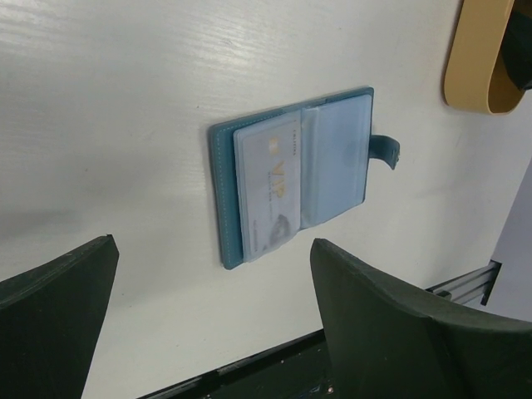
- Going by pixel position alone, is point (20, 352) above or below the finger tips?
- below
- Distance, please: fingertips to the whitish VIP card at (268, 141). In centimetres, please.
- 11 cm
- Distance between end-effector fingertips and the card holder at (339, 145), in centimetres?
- 17 cm
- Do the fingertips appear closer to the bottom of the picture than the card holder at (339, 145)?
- yes
